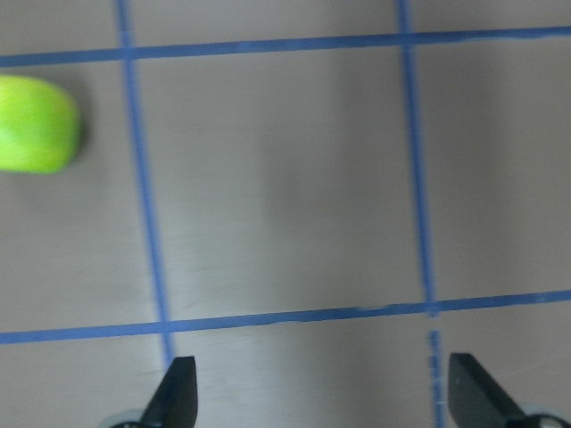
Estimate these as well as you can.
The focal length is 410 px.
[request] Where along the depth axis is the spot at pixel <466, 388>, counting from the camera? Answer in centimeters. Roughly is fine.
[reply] around 13 cm
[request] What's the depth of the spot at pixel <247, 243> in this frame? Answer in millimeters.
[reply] around 365 mm
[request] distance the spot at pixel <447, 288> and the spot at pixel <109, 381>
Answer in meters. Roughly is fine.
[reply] around 0.31 m
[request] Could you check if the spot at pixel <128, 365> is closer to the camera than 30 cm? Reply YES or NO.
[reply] NO
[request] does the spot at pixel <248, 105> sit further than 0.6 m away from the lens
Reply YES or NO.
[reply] NO
